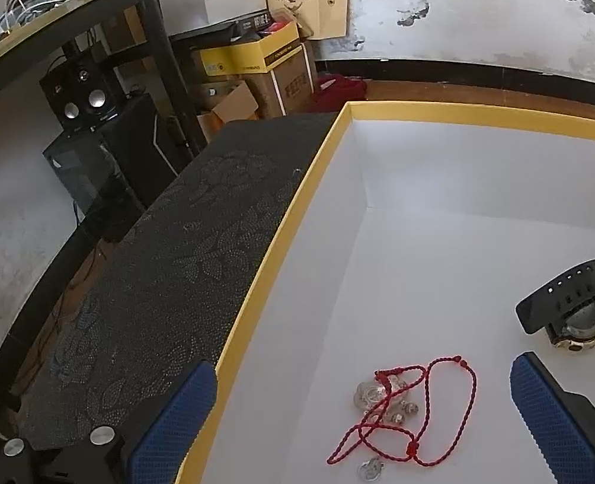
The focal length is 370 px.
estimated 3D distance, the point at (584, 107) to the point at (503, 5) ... 21 inches
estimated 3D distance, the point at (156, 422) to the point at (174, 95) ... 34 inches
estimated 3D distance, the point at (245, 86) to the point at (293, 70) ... 10 inches
